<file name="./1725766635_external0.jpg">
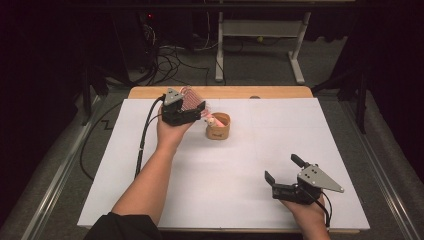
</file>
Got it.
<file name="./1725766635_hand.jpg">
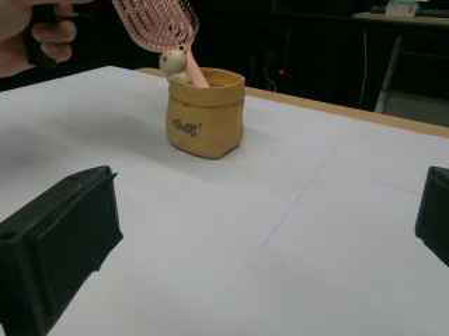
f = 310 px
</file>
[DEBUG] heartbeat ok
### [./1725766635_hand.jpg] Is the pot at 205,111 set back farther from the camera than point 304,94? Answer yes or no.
No.

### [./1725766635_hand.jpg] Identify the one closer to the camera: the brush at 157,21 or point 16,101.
The brush at 157,21.

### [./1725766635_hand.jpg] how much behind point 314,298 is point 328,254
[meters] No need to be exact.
0.03 m.

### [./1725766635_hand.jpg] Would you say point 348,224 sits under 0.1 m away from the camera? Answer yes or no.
No.

